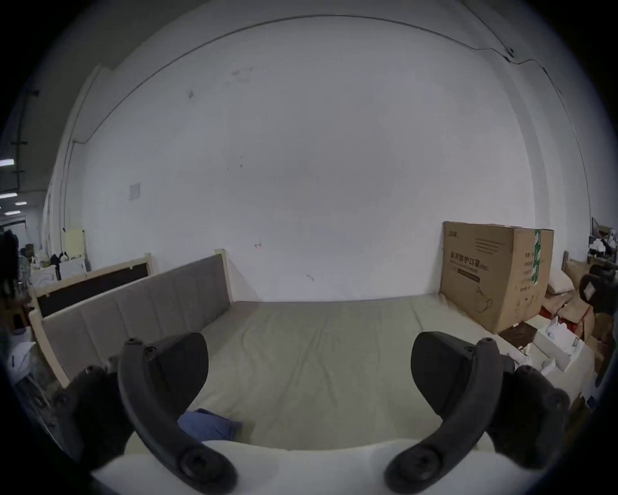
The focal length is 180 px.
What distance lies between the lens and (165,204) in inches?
47.69

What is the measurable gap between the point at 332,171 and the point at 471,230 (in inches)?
34.59

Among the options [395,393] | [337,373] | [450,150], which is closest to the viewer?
[395,393]

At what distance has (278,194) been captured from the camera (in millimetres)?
1105

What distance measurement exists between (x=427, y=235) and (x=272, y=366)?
1145 millimetres

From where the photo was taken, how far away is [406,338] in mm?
667

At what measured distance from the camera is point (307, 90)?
3.188 feet

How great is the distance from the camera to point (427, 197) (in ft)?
3.298

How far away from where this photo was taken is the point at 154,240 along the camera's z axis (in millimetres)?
1273

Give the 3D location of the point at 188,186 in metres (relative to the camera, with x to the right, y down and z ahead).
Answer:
(-0.930, -0.476, 1.164)

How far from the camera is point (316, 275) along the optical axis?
115.1cm

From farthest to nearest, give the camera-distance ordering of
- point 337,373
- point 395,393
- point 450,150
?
point 450,150
point 337,373
point 395,393

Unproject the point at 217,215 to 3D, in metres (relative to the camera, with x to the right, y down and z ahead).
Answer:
(-0.640, -0.230, 1.169)

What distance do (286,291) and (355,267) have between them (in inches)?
18.56

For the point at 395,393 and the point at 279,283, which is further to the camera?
the point at 279,283

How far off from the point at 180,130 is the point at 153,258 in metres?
1.184

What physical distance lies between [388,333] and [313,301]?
1.815ft

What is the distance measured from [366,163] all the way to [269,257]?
0.853 m

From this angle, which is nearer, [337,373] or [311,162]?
[337,373]

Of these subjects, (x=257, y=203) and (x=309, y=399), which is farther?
(x=257, y=203)

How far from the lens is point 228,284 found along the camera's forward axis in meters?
1.185

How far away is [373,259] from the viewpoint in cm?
109.9

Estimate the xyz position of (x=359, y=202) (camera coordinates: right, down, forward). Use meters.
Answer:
(0.304, -0.278, 1.059)
